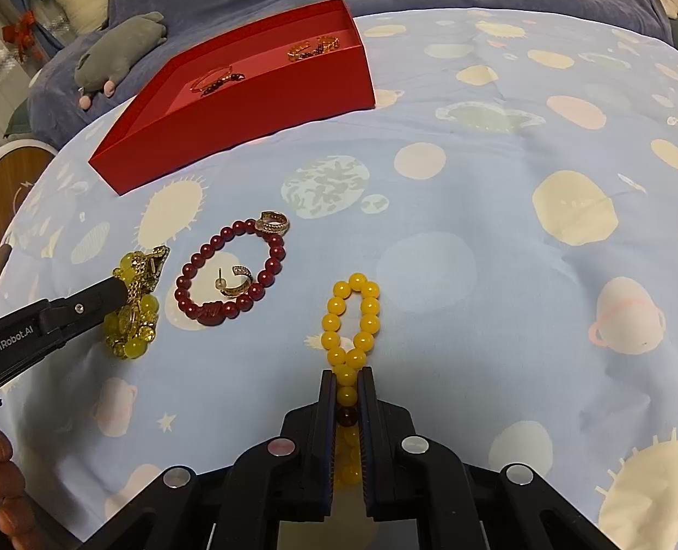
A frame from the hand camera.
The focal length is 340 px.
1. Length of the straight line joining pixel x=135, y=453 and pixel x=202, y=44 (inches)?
17.9 in
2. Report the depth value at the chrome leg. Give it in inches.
not in view
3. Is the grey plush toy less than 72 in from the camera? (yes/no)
yes
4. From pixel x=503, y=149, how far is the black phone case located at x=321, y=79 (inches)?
not visible
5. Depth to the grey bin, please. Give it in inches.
can't see any grey bin
